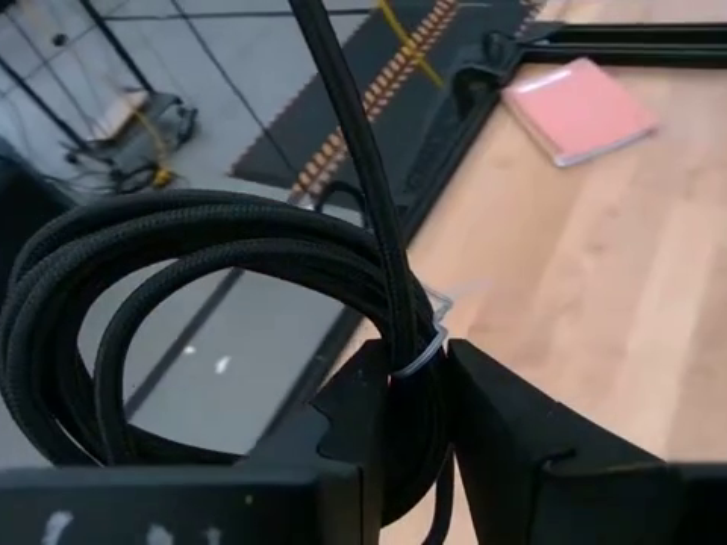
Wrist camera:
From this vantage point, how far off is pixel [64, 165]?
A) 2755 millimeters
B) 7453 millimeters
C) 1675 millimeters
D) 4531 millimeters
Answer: A
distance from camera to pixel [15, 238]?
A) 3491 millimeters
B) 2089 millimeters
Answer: B
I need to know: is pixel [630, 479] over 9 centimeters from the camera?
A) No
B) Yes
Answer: A
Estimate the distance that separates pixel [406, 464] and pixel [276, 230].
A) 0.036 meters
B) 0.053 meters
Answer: B
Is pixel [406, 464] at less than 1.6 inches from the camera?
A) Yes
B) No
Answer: B
